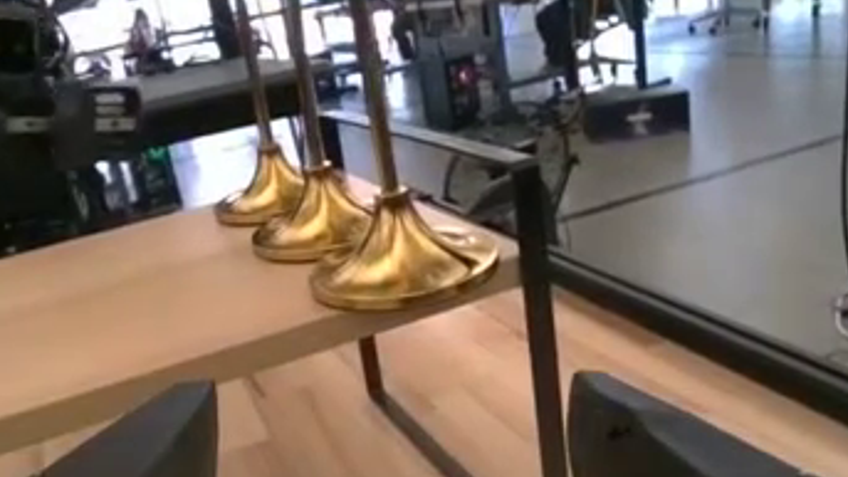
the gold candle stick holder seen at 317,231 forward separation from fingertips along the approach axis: 9 inches
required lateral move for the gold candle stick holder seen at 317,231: left
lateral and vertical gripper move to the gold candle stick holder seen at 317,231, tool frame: left: 1 inch / down: 2 inches
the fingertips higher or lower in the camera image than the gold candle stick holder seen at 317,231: lower
